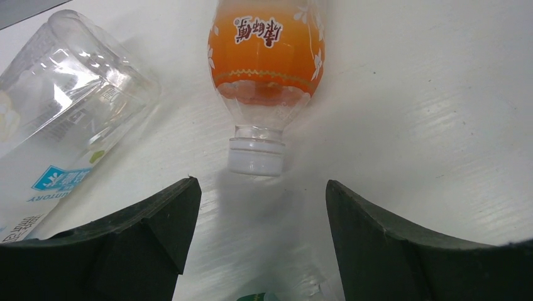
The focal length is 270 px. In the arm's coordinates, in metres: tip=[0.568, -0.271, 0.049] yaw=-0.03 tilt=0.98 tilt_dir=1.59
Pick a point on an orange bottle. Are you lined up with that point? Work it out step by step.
Orange bottle: at (267, 46)
Going straight down, the gripper lands at: (267, 183)
Offset right in the picture ≈ 0.006 m
Offset up in the picture ≈ 0.061 m
Picture right, in the arm's axes = (cos(yaw), sin(yaw)) = (cos(-0.03), sin(-0.03)) = (1.000, -0.030)
Picture up, in the arm's axes = (-sin(yaw), cos(yaw)) = (0.030, 1.000)
Move = offset right × picture right + offset up × picture up = 0.006 × (1.000, -0.030) + 0.061 × (0.030, 1.000) = (0.008, 0.061) m
Goal = tip + move = (0.568, -0.271) + (0.008, 0.061) = (0.576, -0.210) m
Length of the move = √(0.008² + 0.061²) = 0.062 m
Lined up (within 0.02 m)? 0.062 ≥ 0.02, so no
